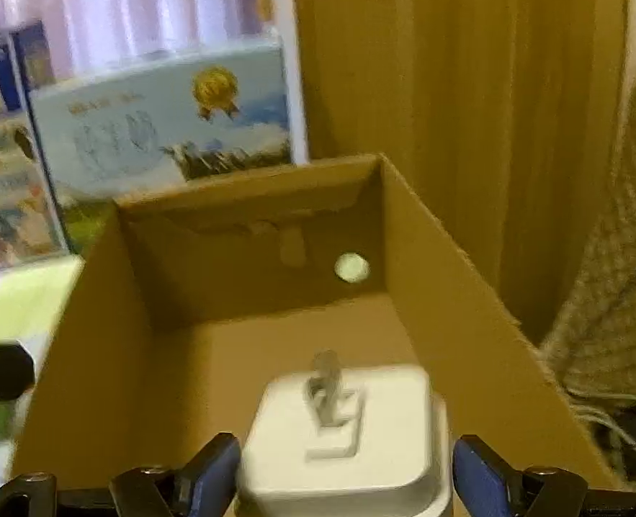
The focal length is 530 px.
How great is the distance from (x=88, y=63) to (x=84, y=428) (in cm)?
131.6

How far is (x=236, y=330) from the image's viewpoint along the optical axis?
1.422 feet

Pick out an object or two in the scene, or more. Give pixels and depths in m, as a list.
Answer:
- open cardboard box (493, 314): 0.228 m

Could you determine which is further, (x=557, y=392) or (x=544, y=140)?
(x=544, y=140)

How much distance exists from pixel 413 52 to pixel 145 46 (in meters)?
0.918

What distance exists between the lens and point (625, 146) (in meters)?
0.637

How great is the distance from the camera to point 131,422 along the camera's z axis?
33.1 cm

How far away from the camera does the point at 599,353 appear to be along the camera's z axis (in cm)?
71.8

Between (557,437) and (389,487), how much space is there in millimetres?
103

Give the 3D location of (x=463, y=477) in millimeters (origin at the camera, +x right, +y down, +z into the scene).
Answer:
(33, 50, 113)

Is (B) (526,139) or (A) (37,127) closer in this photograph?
(A) (37,127)

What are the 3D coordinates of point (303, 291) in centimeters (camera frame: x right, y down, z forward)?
(-1.2, 2.7, 43.7)

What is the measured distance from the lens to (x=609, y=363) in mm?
695

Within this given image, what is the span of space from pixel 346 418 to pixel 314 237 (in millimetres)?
297

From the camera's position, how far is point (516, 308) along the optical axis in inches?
35.96

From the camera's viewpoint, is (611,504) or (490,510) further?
(490,510)

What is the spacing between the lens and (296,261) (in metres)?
0.423

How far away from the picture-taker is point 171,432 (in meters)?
0.342
